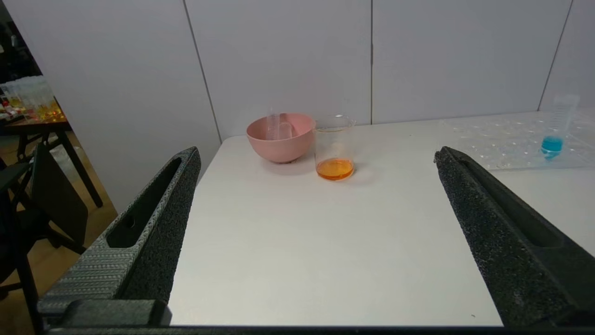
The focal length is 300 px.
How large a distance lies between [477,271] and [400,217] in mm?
125

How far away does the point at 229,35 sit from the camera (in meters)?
0.670

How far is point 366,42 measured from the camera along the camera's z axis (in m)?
0.667

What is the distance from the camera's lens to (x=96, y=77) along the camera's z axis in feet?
2.405

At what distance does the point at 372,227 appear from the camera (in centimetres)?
45.3

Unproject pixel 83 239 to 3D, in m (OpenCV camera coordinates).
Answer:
(-0.850, 0.300, 1.196)

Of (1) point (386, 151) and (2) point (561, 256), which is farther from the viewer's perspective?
(1) point (386, 151)

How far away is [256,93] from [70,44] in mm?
442

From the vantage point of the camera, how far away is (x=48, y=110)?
1.272 metres

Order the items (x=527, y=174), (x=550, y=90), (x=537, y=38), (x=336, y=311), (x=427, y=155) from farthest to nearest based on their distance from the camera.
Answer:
(x=550, y=90) → (x=537, y=38) → (x=427, y=155) → (x=527, y=174) → (x=336, y=311)

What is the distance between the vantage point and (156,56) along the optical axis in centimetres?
69.9

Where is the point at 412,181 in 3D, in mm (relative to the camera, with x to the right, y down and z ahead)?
(211, 28, 535)

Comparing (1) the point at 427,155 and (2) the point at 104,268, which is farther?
(1) the point at 427,155

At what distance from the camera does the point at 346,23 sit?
64.7cm

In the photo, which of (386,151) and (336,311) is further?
(386,151)

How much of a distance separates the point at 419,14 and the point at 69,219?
131.7 cm

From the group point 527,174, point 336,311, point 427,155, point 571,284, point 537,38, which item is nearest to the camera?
point 571,284

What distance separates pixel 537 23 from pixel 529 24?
1.5cm

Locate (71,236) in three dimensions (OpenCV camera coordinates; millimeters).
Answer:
(-848, 269, 1128)

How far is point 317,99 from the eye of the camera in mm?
750

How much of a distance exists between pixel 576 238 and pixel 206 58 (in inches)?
29.18

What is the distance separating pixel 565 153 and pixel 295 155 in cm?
49.6

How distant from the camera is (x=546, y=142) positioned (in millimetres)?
515
